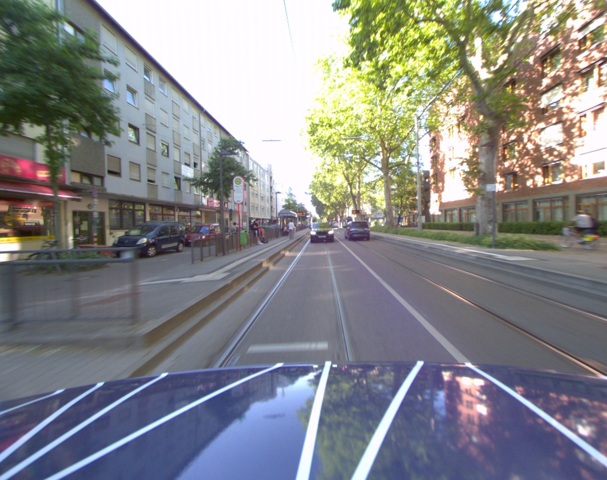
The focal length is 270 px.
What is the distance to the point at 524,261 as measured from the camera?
8.36 metres

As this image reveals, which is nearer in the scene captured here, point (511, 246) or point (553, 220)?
point (511, 246)

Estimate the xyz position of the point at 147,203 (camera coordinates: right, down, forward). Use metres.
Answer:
(-11.42, -2.79, 21.28)

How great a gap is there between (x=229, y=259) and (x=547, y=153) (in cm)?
2656

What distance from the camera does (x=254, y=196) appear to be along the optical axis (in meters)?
56.0

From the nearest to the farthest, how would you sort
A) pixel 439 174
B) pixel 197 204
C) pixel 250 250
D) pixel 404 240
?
1. pixel 250 250
2. pixel 404 240
3. pixel 197 204
4. pixel 439 174

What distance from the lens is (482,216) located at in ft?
41.0

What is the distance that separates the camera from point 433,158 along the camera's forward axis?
43.2 m

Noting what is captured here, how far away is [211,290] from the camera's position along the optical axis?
6171 millimetres

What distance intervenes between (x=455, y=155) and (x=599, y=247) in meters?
29.8

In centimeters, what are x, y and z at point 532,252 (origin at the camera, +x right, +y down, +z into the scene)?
(945, 51, 1040)

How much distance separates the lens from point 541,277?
588 centimetres

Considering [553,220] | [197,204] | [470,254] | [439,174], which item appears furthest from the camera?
[439,174]

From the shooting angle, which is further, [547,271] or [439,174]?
[439,174]

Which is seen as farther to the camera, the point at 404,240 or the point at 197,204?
the point at 197,204

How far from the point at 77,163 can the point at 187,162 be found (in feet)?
43.0

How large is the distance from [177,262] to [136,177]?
36.9 ft

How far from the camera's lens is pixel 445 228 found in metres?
36.1

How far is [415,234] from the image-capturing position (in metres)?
21.5

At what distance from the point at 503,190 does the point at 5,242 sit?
36747mm

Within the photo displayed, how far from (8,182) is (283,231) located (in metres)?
21.9

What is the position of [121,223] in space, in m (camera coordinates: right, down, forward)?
(-12.30, -1.17, 19.95)

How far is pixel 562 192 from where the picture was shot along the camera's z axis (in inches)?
770
